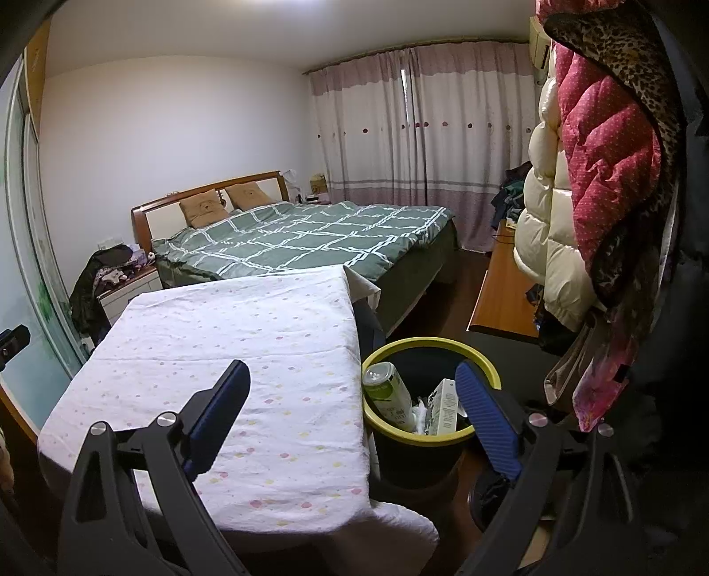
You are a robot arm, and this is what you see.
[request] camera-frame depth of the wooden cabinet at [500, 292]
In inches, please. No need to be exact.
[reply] 34 inches
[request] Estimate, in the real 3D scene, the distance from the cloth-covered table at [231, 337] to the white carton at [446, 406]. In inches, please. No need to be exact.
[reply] 15 inches
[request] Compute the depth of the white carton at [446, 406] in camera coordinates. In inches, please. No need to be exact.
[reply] 15 inches
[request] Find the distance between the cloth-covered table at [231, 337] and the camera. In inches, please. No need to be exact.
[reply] 18 inches
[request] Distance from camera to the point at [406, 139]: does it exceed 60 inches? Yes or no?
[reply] Yes
